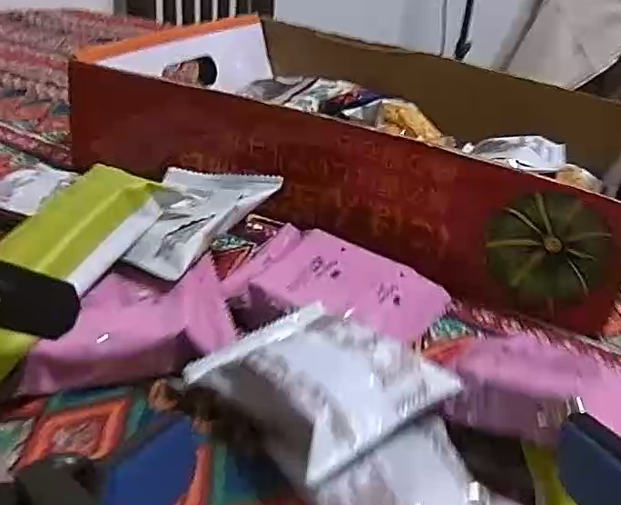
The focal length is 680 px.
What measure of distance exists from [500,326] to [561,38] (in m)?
1.016

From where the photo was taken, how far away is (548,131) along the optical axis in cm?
46.5

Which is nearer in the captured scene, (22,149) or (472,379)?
(472,379)

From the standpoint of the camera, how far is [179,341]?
0.762 ft

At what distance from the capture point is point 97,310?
237 millimetres

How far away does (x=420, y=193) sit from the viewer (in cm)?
29.9

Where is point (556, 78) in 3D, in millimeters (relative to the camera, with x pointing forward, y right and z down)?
(1152, 446, -322)

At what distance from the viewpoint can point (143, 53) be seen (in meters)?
0.416

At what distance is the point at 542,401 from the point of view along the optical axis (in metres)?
0.194

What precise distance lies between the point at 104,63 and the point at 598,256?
29.7 cm

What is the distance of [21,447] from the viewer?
201 millimetres

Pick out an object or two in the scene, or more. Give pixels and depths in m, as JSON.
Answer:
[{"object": "orange-red cardboard box", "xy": [361, 190], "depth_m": 0.311}]

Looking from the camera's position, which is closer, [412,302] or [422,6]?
[412,302]

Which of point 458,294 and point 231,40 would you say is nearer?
point 458,294

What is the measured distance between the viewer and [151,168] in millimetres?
365

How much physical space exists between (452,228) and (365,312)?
67 millimetres

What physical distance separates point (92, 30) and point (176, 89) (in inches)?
19.55

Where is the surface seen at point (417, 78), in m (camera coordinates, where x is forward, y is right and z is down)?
(0.499, 0.080, -0.133)
